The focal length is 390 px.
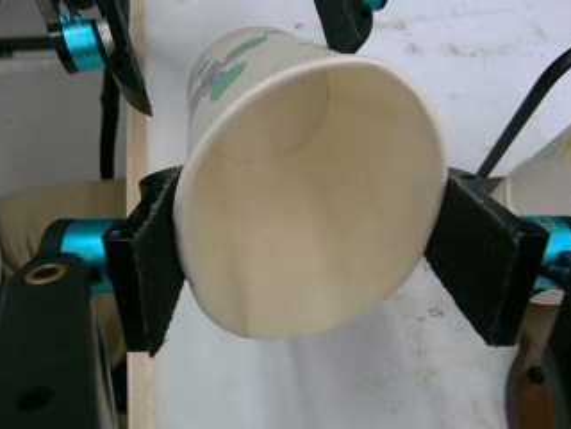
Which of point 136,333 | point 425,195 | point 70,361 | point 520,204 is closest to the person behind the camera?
point 70,361

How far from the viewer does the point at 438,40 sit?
1.208 feet

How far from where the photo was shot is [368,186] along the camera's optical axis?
0.370 ft

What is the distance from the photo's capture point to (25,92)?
119.2 centimetres

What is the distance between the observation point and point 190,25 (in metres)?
0.363

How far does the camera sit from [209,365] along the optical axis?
0.685ft

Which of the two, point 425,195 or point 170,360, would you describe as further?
point 170,360

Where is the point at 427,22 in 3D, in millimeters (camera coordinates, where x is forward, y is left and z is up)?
(382, -139, 189)

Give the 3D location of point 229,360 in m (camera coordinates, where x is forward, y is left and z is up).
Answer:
(0.211, 0.031, -0.079)

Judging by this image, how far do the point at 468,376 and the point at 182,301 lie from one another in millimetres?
164

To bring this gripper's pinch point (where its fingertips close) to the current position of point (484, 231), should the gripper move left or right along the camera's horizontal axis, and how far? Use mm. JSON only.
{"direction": "right", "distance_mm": 34}

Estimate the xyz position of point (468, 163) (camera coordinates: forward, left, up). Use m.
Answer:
(0.291, -0.136, 0.038)

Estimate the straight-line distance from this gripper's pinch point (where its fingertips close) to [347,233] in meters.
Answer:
0.013

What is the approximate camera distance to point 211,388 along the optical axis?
20.3cm

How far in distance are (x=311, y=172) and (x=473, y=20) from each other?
13.94 inches

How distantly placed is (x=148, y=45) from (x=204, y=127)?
1.059ft

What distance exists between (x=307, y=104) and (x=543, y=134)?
0.853ft

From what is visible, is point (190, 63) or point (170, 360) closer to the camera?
point (170, 360)

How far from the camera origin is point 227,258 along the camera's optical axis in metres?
0.105

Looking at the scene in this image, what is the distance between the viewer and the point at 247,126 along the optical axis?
14.6 centimetres

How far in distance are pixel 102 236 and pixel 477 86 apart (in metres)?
0.352

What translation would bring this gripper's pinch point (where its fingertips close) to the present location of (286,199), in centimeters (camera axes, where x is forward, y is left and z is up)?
(2.3, 0.6, 1.2)

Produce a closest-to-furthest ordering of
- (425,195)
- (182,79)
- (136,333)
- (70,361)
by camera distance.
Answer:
(70,361), (136,333), (425,195), (182,79)

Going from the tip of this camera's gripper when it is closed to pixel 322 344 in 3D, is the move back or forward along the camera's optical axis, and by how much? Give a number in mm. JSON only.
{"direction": "forward", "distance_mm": 105}

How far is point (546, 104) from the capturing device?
1.078 ft

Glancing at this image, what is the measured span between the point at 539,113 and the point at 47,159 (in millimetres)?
1152

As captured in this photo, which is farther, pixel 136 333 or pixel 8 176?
pixel 8 176
